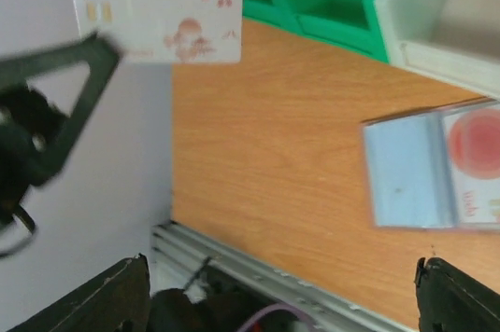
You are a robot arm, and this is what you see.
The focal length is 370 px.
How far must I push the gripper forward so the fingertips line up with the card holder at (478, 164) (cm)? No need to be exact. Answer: about 17cm
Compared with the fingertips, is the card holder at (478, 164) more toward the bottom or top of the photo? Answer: top
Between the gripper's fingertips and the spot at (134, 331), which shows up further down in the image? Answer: the spot at (134, 331)
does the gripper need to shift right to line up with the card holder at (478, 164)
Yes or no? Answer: yes
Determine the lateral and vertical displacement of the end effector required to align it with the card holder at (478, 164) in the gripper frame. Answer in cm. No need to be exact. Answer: 15cm right, 6cm down
